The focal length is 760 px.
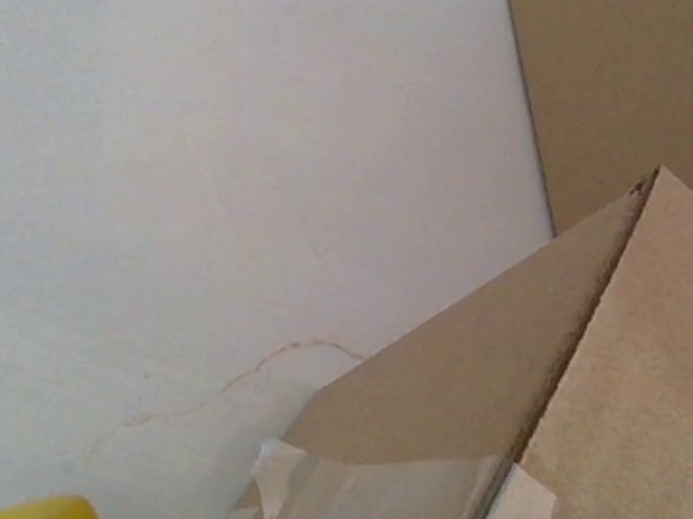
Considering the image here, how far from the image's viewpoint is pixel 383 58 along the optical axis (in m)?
0.265

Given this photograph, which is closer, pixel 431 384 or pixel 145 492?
pixel 431 384

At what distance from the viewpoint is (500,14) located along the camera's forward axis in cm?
28.7

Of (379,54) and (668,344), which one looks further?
(379,54)

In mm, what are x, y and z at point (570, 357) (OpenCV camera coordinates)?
(25, 11, 84)

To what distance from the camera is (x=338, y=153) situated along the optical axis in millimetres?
250

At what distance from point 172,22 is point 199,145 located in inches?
1.69

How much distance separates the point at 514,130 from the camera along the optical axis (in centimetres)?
27.3

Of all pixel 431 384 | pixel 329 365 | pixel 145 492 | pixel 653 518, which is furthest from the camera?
pixel 329 365

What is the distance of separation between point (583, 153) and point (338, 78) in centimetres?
8.7

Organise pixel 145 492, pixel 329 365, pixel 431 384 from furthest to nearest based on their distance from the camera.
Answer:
pixel 329 365
pixel 145 492
pixel 431 384

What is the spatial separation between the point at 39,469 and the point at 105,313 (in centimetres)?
4.2

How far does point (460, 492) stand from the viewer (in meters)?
0.083

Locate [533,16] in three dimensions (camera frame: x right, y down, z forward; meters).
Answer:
(0.071, -0.093, 0.282)

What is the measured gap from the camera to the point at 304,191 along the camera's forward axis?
0.242 meters

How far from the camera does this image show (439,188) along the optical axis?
10.09 inches

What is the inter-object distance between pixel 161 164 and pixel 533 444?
0.177 m

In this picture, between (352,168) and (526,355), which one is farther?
(352,168)

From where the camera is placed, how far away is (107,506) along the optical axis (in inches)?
7.94

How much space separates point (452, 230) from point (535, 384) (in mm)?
171

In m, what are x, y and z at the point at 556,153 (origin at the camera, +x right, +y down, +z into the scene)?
(0.076, -0.038, 0.266)

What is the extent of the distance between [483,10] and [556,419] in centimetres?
23.5

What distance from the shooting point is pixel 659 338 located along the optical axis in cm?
8.9
